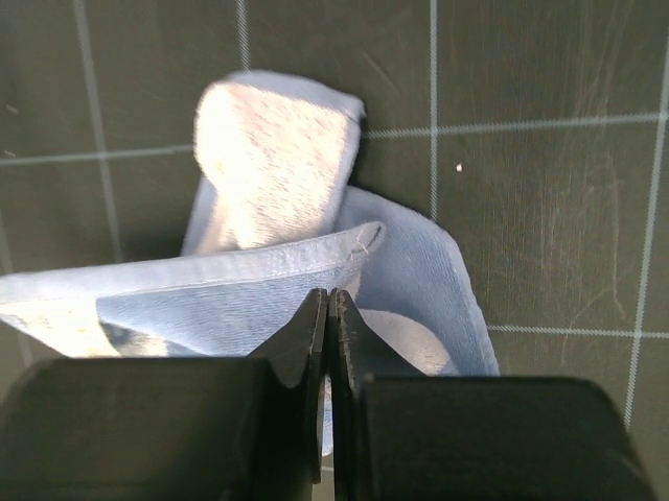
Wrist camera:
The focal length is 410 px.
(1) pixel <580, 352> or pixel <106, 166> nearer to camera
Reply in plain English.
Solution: Going with pixel <580, 352>.
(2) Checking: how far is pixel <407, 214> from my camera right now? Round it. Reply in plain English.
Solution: The depth is 9 inches.
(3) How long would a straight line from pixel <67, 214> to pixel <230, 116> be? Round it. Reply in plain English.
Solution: Around 7 inches.
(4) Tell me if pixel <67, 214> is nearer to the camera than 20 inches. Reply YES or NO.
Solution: YES
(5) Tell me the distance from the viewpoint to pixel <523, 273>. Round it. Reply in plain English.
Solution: 9 inches, roughly.
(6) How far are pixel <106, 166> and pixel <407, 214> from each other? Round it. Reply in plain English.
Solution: Around 8 inches.
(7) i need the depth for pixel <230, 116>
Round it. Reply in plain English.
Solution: Roughly 8 inches from the viewpoint.
